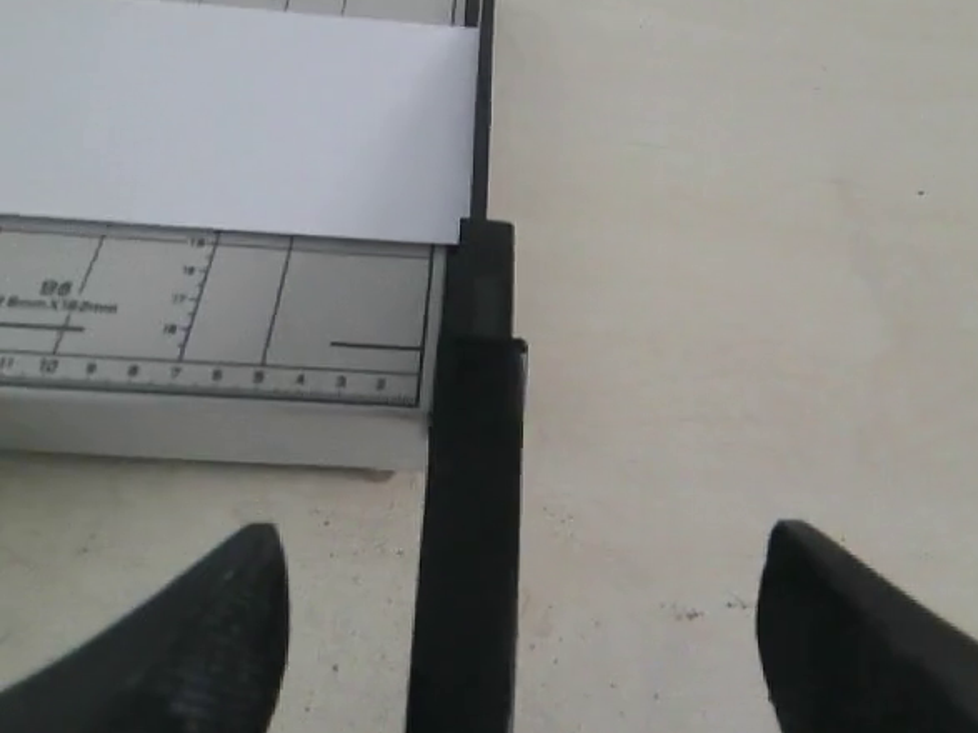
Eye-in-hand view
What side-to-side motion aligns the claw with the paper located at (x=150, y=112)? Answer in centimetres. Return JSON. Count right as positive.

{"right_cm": -11.4}

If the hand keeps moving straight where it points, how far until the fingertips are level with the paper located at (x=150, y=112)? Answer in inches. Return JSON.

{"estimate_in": 6.5}

